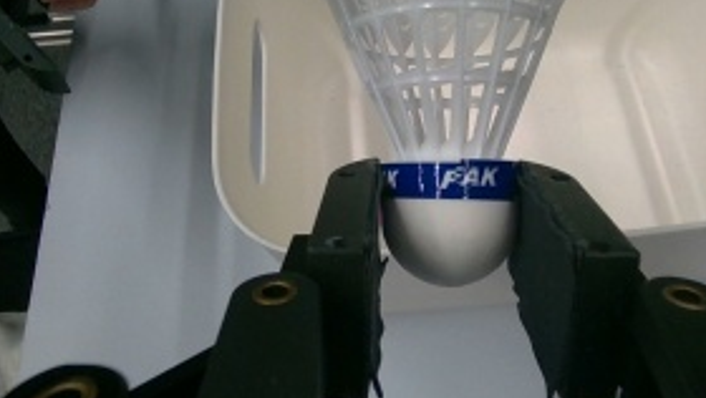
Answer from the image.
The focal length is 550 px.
point-to-point distance the bin @ column 669, row 114–the spot at column 603, row 326 ... 31.3 centimetres
camera proximity the spot at column 656, row 369 vs the bin @ column 669, row 114 ... the spot at column 656, row 369
nearer of the spot at column 281, row 56 and the spot at column 56, row 240 ... the spot at column 281, row 56
